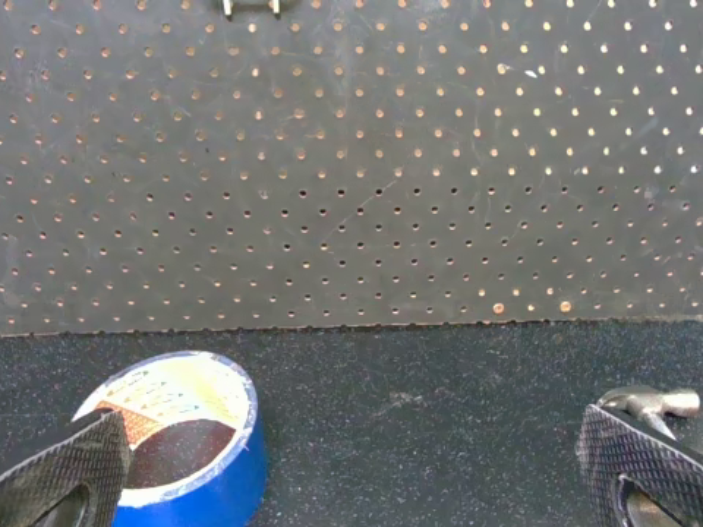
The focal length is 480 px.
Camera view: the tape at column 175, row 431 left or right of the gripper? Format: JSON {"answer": "left"}
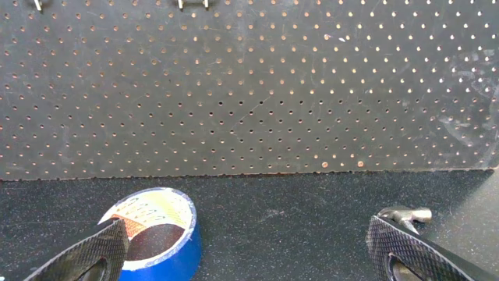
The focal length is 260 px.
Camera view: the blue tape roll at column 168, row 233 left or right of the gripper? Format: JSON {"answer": "left"}
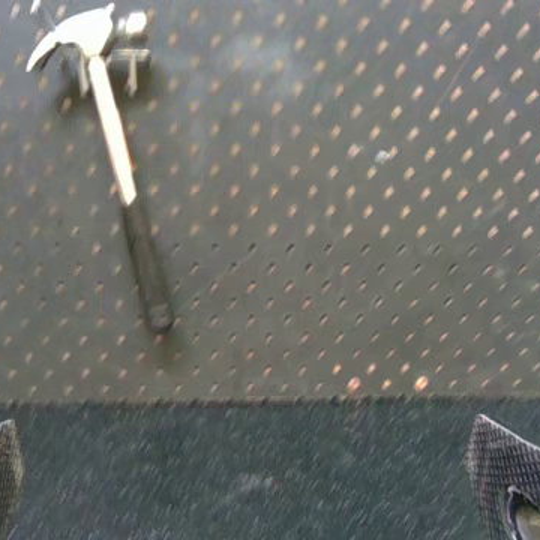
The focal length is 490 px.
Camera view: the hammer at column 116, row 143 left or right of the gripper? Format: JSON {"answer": "left"}
